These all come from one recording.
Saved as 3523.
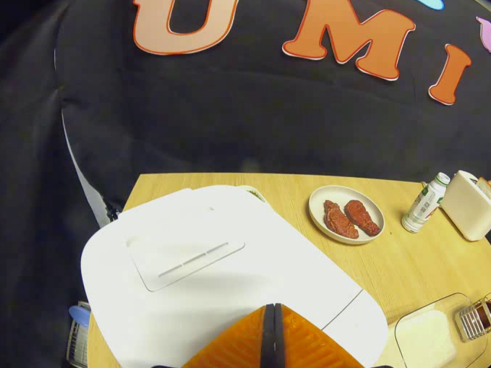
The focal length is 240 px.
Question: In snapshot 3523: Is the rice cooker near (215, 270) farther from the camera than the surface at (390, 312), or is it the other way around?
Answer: the surface at (390, 312)

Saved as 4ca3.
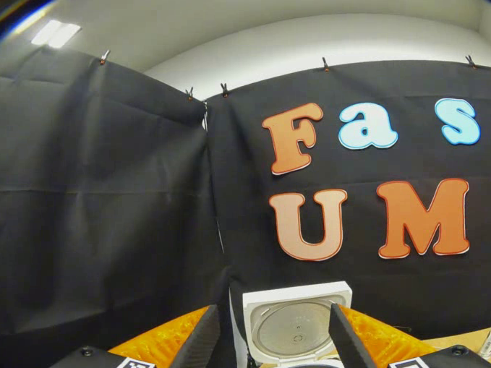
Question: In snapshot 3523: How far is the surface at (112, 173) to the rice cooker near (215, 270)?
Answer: 76.0 cm

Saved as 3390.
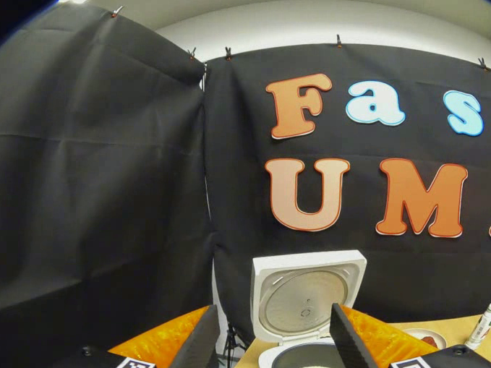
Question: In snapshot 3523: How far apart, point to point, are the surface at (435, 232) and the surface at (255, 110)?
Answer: 66.5 cm

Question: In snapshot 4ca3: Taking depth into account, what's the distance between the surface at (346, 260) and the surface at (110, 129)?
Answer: 102.8 cm

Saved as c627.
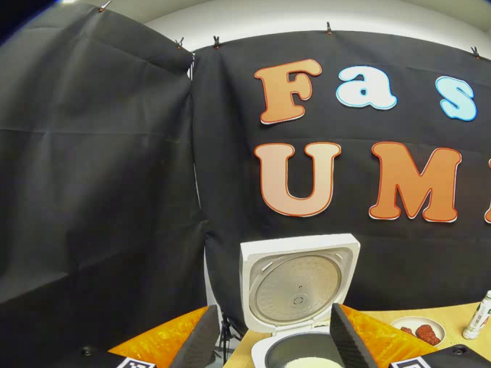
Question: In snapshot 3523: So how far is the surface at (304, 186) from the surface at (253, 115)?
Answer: 27.7 cm

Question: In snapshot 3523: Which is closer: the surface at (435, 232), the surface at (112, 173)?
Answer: the surface at (435, 232)

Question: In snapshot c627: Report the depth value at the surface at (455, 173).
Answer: 59.7 cm

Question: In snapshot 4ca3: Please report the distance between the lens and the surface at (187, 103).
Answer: 110.9 cm

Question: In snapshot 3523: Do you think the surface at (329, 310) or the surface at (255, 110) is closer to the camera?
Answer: the surface at (329, 310)

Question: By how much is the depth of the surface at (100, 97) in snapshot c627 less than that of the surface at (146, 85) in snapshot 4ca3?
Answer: 30.8 cm

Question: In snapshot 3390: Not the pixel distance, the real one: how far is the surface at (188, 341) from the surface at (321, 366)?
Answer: 52.8 cm

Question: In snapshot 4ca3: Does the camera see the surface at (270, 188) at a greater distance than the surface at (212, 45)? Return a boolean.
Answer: false

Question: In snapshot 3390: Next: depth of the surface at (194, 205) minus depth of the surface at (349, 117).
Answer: 14.5 cm

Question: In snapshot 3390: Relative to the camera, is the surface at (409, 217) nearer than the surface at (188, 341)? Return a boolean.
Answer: false

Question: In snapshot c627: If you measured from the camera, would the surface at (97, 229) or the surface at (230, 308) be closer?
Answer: the surface at (97, 229)

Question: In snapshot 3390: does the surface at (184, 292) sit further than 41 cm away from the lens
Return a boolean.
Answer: true

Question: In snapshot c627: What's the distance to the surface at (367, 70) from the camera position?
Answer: 73.7 cm

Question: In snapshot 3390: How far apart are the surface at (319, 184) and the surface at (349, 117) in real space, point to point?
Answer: 32.3 cm

